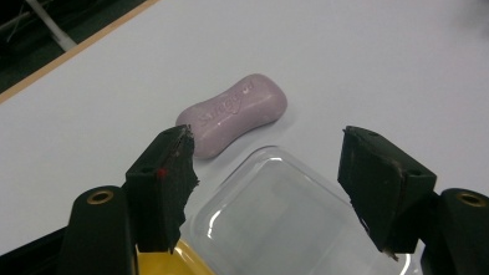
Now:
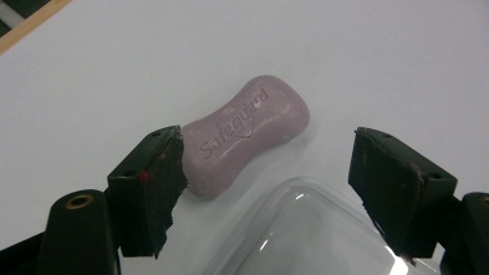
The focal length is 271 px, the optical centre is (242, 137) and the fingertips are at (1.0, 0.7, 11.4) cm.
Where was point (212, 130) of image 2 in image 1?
[209, 107]
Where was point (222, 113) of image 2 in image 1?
[218, 97]
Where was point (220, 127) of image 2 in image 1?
[216, 106]
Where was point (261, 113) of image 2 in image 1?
[248, 98]
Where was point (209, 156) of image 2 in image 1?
[205, 125]
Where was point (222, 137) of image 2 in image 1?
[216, 112]
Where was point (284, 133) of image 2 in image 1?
[264, 114]
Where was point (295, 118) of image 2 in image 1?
[274, 104]
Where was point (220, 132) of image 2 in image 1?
[215, 109]
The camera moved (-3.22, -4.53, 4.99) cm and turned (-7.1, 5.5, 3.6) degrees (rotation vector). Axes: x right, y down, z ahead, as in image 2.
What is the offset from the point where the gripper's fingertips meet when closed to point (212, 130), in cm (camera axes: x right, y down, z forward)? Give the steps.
Same point in image 1: (209, 107)
Lens distortion: small
Without the rotation = (209, 107) rotated by (7.1, -5.5, -3.6) degrees = (178, 75)
Disparity in y = 75 - 130 = -55 px
Pixels from centre = 75 - 137 = -62 px
Depth = (focal length × move down - pixels from centre × move ahead) / disparity = (271 × (-4.53) - (-62) × 4.99) / (-55) = (-1227.63 - (-309.38)) / (-55) = -918.25 / (-55) = 16.7 cm
Right of the camera = (x - centre x) × depth / focal length = (212 - 242) × 16.7 / 271 = -1.8 cm
Down from the camera = (y - centre y) × depth / focal length = (130 - 137) × 16.7 / 271 = -0.4 cm
Offset = (right, down, depth) - fingertips = (-1.8, -0.4, 16.7) - (1.0, 0.7, 11.4) = (-2.8, -1.1, 5.3) cm
Would closing now pinch that exact spot? no
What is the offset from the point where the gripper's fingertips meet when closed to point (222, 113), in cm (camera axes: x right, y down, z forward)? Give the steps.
Same point in image 1: (218, 97)
Lens distortion: small
Without the rotation = (218, 97) rotated by (7.1, -5.5, -3.6) degrees = (187, 64)
Disparity in y = 64 - 113 = -49 px
Pixels from centre = 64 - 137 = -73 px
Depth = (focal length × move down - pixels from centre × move ahead) / disparity = (271 × (-4.53) - (-73) × 4.99) / (-49) = (-1227.63 - (-364.27)) / (-49) = -863.36 / (-49) = 17.6 cm
Right of the camera = (x - centre x) × depth / focal length = (222 - 242) × 17.6 / 271 = -1.3 cm
Down from the camera = (y - centre y) × depth / focal length = (113 - 137) × 17.6 / 271 = -1.6 cm
Offset = (right, down, depth) - fingertips = (-1.3, -1.6, 17.6) - (1.0, 0.7, 11.4) = (-2.3, -2.3, 6.2) cm
Would closing now pinch that exact spot? no
